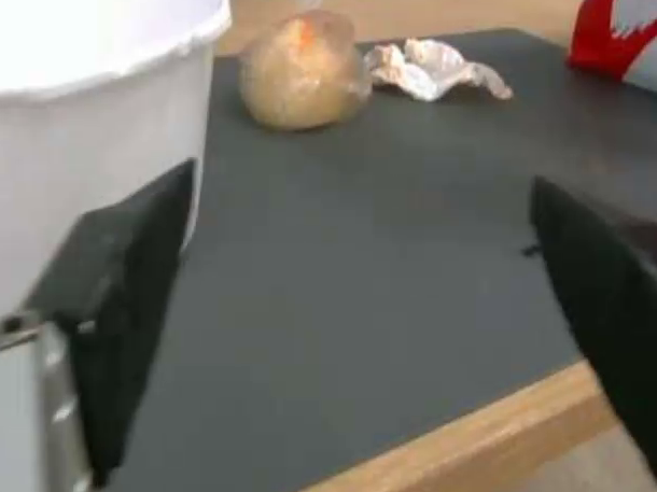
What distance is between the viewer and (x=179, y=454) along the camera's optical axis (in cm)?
18.1

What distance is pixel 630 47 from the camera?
1.583 feet

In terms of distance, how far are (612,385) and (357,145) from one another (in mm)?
273

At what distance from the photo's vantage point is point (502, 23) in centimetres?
66.9

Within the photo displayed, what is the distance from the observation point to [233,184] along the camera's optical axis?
316 millimetres

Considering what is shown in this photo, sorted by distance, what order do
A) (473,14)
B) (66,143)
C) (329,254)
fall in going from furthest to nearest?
(473,14)
(329,254)
(66,143)

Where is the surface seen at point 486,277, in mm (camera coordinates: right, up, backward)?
(79, -11, -265)

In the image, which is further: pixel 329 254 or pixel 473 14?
pixel 473 14

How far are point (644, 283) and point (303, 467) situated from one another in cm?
12.0

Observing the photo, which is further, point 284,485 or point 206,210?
point 206,210

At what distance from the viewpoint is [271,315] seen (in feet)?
0.767

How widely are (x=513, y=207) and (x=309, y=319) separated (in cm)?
15.2

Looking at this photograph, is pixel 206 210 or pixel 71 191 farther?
pixel 206 210

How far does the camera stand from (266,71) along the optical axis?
0.366 meters

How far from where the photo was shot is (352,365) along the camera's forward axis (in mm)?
216

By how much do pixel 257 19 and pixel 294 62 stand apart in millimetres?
283

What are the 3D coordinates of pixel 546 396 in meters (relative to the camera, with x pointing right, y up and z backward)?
(0.086, -0.045, -0.212)

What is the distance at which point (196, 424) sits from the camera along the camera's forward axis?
0.624 feet

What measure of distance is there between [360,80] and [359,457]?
0.259 metres

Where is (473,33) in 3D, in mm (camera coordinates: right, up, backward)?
(173, 191, -617)

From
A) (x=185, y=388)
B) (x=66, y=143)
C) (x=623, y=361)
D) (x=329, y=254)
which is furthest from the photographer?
(x=329, y=254)

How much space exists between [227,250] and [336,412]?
99mm

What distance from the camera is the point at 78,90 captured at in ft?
0.509
